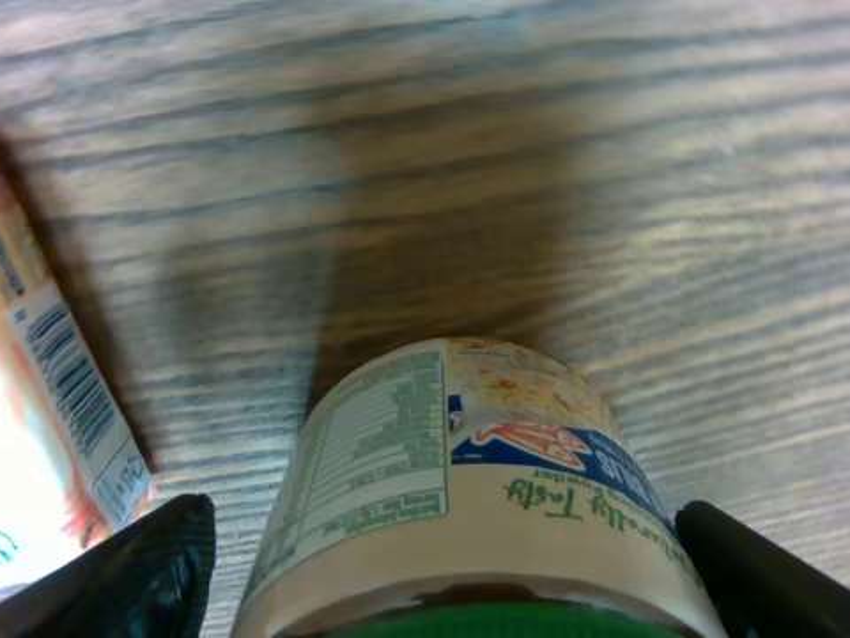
What's the fingertip-to-target distance if the target is the snack bag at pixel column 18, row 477? Answer in centimeters.
Answer:
6.8 centimeters
